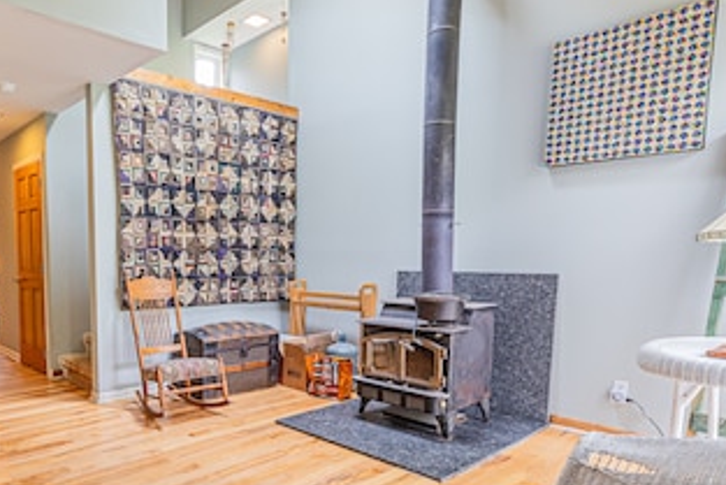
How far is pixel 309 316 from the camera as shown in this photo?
15.5ft

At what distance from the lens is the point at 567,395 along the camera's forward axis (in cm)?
370

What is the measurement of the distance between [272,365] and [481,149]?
232 cm

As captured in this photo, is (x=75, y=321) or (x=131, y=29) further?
(x=75, y=321)

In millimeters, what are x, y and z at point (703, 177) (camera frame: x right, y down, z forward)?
(1736, -299, 3423)

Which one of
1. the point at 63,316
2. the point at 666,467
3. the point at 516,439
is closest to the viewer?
the point at 666,467

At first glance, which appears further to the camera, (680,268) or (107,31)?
(680,268)

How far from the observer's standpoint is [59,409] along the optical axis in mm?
3108

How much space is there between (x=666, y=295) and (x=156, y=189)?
3379 mm

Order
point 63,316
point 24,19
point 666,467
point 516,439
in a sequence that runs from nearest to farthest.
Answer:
1. point 666,467
2. point 24,19
3. point 516,439
4. point 63,316

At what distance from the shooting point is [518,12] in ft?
13.0

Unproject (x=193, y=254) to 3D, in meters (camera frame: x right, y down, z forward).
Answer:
(-1.45, 0.11, 4.00)

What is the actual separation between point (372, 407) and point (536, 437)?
1.02 meters

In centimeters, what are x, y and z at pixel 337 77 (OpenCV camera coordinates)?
(-33, -137, 463)

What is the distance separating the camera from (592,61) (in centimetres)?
369

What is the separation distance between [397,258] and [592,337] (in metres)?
1.41

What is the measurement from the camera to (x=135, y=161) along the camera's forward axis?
3.60m

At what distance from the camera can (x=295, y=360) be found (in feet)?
13.8

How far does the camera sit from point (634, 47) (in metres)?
3.58

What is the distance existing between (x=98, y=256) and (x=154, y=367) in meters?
0.94

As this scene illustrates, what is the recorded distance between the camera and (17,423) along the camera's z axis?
2.77 metres

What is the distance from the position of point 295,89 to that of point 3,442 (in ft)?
12.4

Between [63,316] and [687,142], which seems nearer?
[687,142]
